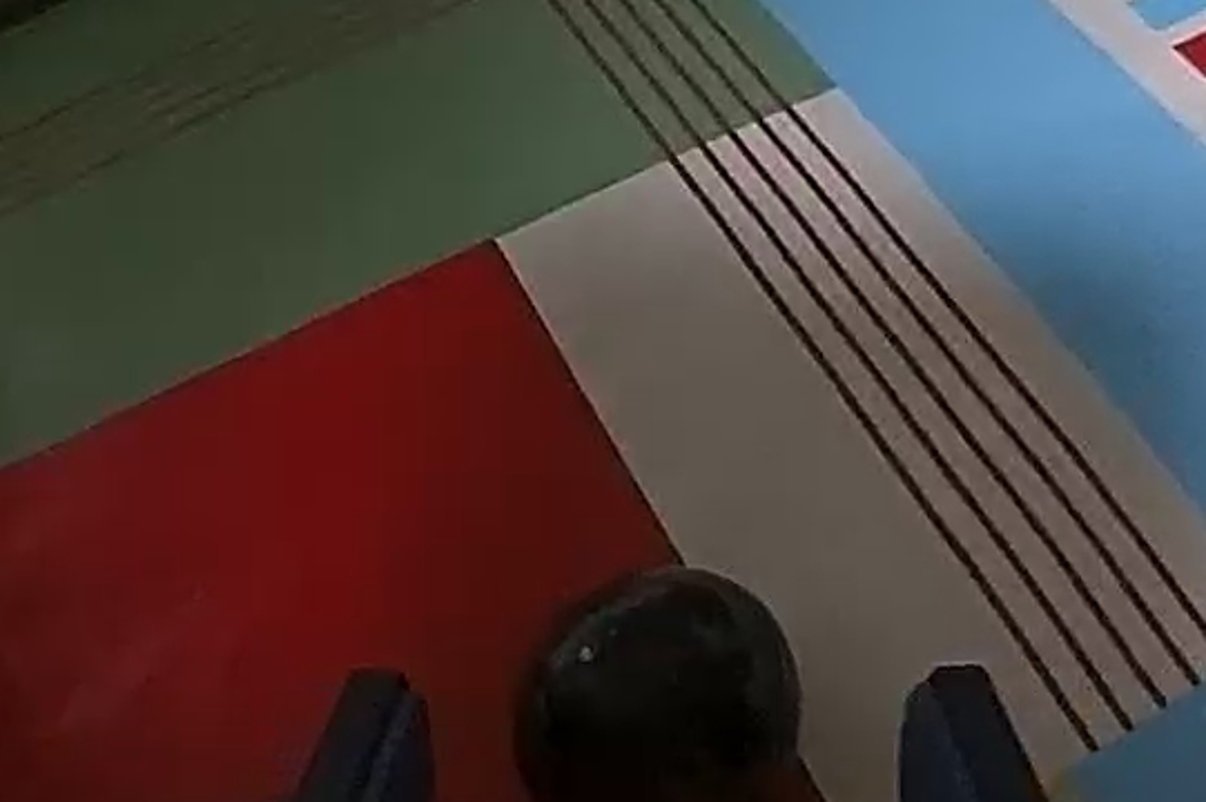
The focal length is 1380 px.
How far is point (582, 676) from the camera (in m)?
0.122
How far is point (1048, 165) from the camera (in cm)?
18.3
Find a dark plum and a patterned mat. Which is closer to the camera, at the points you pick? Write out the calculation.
Dark plum: at (663, 725), depth ≈ 11.9 cm
Patterned mat: at (1093, 230), depth ≈ 17.6 cm
Depths: 11.9 < 17.6
Answer: dark plum
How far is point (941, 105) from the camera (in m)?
0.193
